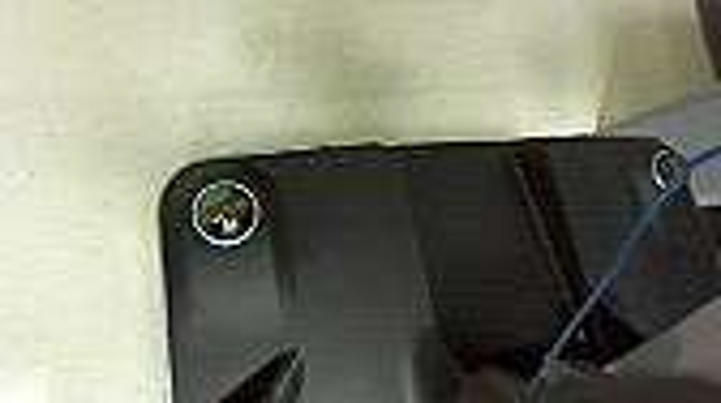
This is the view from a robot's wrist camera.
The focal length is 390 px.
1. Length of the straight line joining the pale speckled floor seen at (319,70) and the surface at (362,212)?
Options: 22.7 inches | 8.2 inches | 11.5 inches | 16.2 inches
16.2 inches
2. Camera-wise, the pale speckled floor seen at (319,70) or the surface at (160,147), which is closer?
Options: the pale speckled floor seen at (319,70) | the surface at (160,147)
the surface at (160,147)
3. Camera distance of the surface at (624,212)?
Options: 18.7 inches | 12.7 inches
18.7 inches
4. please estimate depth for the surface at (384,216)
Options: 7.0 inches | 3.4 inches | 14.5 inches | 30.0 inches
14.5 inches
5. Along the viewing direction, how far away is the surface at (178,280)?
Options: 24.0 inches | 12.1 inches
12.1 inches
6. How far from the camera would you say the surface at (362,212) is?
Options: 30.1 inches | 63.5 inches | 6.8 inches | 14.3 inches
14.3 inches
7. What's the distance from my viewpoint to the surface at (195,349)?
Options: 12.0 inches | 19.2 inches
12.0 inches
